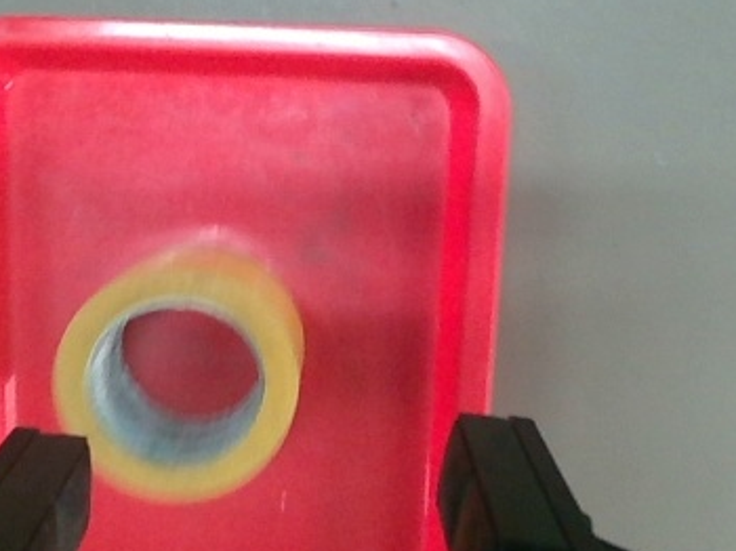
How wide does the tape measure?
Answer:
0.114m
How far off is the tape from whoever took this picture?
Answer:
0.376m
how far the tray at (474,301) from the tape at (278,377)
Answer:
0.098m
